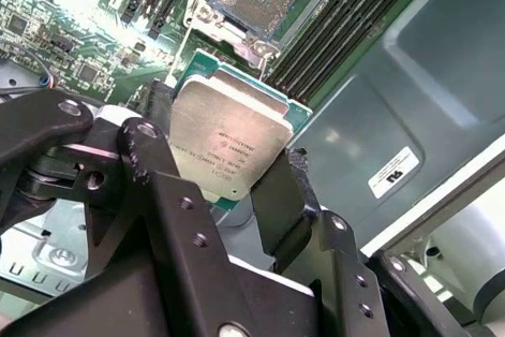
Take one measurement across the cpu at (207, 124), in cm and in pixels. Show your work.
Actual span ~ 4.2 cm
Opposite edges: (171, 102), (272, 163)
Apparent span = sqrt((272 - 171)**2 + (163 - 102)**2) = 118 px
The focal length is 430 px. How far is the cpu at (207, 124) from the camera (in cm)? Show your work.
Depth = focal length * actual span / apparent span = 430 * 4.2 / 118 = 15.3 cm
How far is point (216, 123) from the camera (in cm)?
14.2
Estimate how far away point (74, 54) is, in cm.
31.0
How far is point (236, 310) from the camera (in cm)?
6.8
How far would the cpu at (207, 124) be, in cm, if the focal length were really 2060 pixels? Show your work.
Depth = focal length * actual span / apparent span = 2060 * 4.2 / 118 = 73.3 cm
